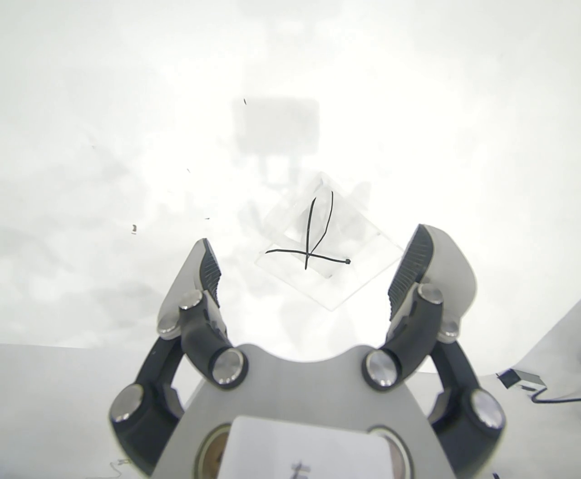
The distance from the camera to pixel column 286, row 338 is 28.6 centimeters.
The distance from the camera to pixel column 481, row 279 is 23.3 centimeters.
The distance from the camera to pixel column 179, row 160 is 17.4 centimeters.
